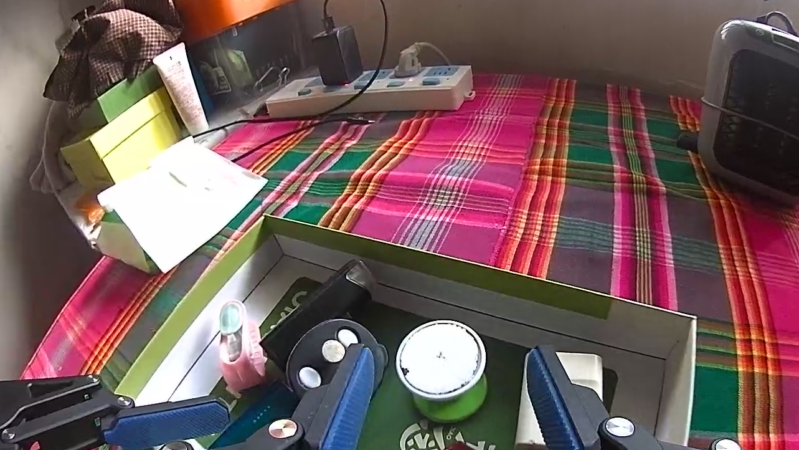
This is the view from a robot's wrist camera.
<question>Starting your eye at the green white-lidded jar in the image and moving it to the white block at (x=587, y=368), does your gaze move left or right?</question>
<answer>right</answer>
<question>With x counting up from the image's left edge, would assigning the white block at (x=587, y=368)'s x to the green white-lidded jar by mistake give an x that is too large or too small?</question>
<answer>too large</answer>
